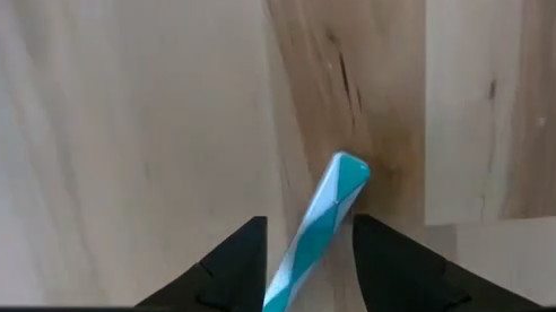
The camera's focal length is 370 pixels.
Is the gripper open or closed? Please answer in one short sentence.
The gripper is open.
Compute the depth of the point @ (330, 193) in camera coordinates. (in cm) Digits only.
9.7
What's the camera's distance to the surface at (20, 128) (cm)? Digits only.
11.0
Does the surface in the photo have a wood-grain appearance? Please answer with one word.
Yes
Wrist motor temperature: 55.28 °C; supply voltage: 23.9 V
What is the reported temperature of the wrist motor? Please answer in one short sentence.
The wrist motor temperature is 55.28 °C.
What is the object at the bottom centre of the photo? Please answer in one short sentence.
It is a slender, stick-like object with a teal and white pattern.
